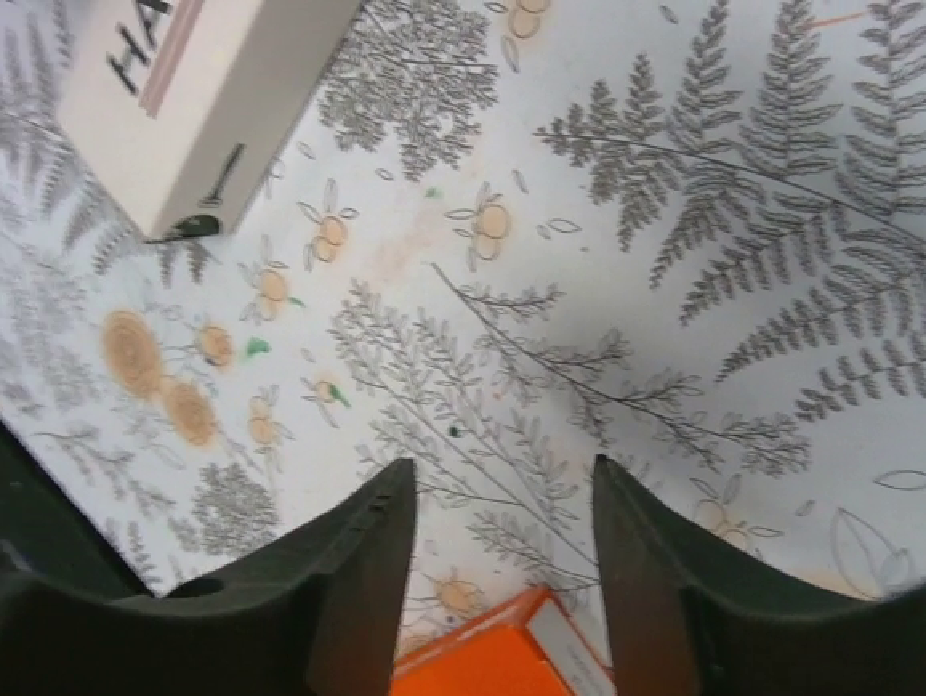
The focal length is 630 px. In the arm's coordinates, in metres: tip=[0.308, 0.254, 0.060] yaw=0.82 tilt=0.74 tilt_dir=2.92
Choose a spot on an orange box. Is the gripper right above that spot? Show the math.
Orange box: pixel (511, 693)
Spot straight below the gripper: (571, 419)
Offset right in the image ~ -0.011 m
Offset up in the image ~ -0.087 m
Image right, in the arm's axes = (cos(yaw), sin(yaw)) = (cos(0.82), sin(0.82)) = (0.682, 0.731)
Image up, in the arm's axes = (-sin(yaw), cos(yaw)) = (-0.731, 0.682)
Move = offset right * image right + offset up * image up = -0.011 * (0.682, 0.731) + (-0.087) * (-0.731, 0.682) = (0.056, -0.067) m
New position = tip + move = (0.308, 0.254) + (0.056, -0.067) = (0.364, 0.187) m
Length of the move = sqrt(0.056**2 + (-0.067)**2) = 0.087 m
Lined up (within 0.02 m)? 0.087 >= 0.02, so no
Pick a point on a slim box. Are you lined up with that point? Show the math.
Slim box: pixel (186, 92)
Spot straight below the gripper: (571, 419)
Offset right in the image ~ -0.107 m
Offset up in the image ~ 0.094 m
Image right, in the arm's axes = (cos(yaw), sin(yaw)) = (cos(0.82), sin(0.82)) = (0.682, 0.731)
Image up, in the arm's axes = (-sin(yaw), cos(yaw)) = (-0.731, 0.682)
Move = offset right * image right + offset up * image up = -0.107 * (0.682, 0.731) + 0.094 * (-0.731, 0.682) = (-0.142, -0.014) m
New position = tip + move = (0.308, 0.254) + (-0.142, -0.014) = (0.166, 0.240) m
Length of the move = sqrt((-0.142)**2 + (-0.014)**2) = 0.143 m
Lined up (within 0.02 m)? 0.143 >= 0.02, so no
